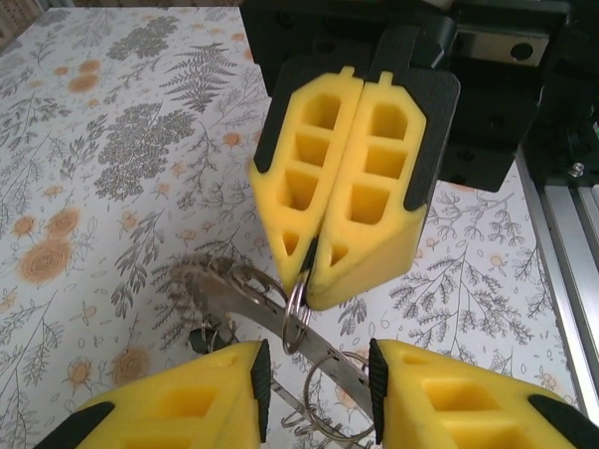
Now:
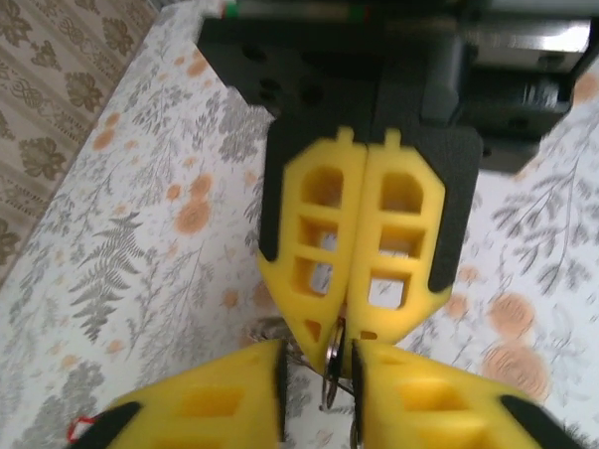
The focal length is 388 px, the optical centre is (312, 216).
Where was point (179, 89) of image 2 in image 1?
[54, 103]
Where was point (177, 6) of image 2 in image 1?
[69, 10]
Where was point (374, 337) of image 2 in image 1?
moved
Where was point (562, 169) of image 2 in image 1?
[454, 253]
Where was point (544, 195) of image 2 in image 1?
[439, 276]
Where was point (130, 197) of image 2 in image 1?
out of view
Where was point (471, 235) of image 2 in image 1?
[369, 313]
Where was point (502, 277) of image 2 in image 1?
hidden
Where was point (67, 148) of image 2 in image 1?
out of view
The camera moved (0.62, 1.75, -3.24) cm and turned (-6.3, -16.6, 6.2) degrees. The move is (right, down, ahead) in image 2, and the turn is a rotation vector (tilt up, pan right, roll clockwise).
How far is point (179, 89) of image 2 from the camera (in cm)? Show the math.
In image 1: (54, 103)
Lens distortion: small
Corrected for the turn = (54, 103) rotated by (6.3, 16.6, -6.2) degrees = (177, 94)
Shift in y = 94 - 89 = 5 px, too small to triangulate
Depth by eye ≈ 58.3 cm
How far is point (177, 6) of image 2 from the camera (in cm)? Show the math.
In image 1: (69, 10)
Lens distortion: small
Corrected for the turn = (69, 10) rotated by (6.3, 16.6, -6.2) degrees = (175, 5)
Shift in x = 175 - 177 = -2 px, too small to triangulate
Depth by eye ≈ 73.6 cm
